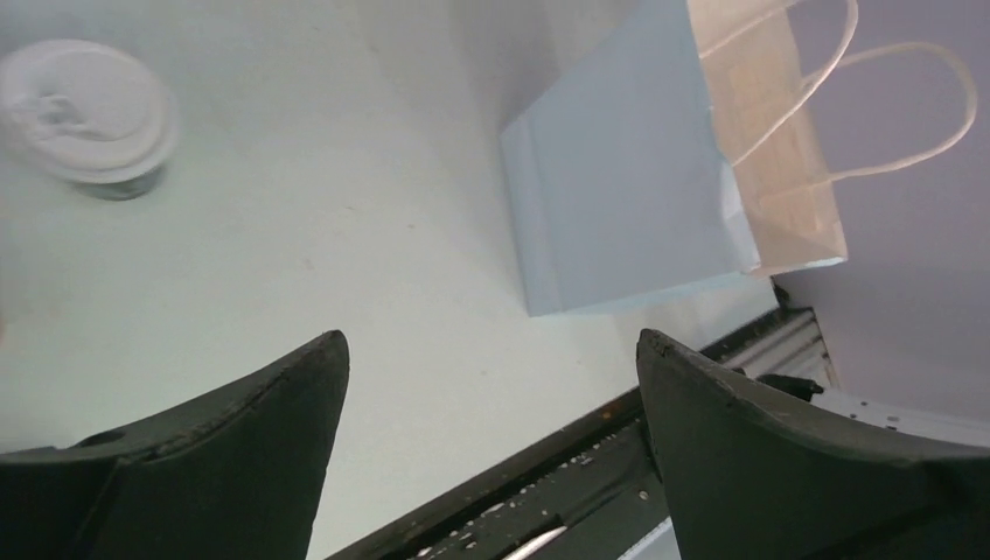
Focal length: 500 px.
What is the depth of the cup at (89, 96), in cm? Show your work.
True size ≈ 8.8 cm
Edges: (68, 181), (102, 45)
Size in pixels = sqrt((102 - 68)^2 + (181 - 45)^2) = 140 px
Depth = focal length * true size / size in pixels = 500 * 8.8 / 140 = 31.4 cm
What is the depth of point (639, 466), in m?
0.570
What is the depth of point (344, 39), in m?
0.499
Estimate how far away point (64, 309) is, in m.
0.356
